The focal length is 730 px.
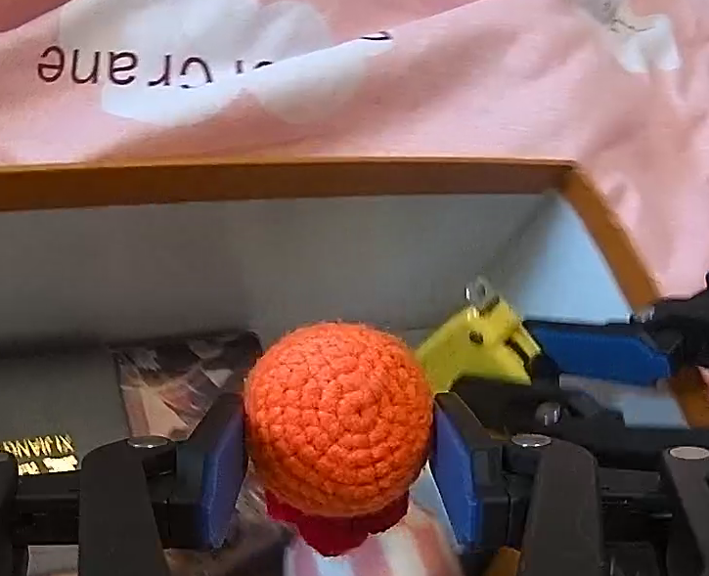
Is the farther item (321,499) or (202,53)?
(202,53)

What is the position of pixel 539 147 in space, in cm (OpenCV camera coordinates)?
(8.2, -6.1, 30.8)

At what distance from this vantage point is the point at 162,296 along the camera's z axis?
20.1 cm

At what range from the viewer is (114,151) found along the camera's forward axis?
244 millimetres

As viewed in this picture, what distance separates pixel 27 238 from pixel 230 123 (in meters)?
0.120

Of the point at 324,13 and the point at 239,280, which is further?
the point at 324,13

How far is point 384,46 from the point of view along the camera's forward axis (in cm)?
29.0

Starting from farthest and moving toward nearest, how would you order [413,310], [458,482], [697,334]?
1. [413,310]
2. [697,334]
3. [458,482]

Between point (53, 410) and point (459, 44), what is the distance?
22.8cm

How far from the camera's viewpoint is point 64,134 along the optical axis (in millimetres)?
244

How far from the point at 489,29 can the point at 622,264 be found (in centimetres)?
15.9

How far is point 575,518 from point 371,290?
165mm

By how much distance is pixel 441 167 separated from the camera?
196 mm

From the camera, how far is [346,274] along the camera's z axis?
0.749 ft

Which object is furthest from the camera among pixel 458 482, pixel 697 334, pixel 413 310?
pixel 413 310

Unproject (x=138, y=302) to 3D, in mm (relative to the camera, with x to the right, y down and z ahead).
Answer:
(-61, 5, 198)

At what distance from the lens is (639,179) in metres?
0.356

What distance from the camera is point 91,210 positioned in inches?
6.24

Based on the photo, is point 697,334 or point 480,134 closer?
point 697,334

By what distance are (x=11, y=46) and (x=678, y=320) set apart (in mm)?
246

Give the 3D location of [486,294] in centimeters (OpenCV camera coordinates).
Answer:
(4.8, 0.3, 26.1)

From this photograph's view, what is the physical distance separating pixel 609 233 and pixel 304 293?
97mm

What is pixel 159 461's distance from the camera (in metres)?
0.099
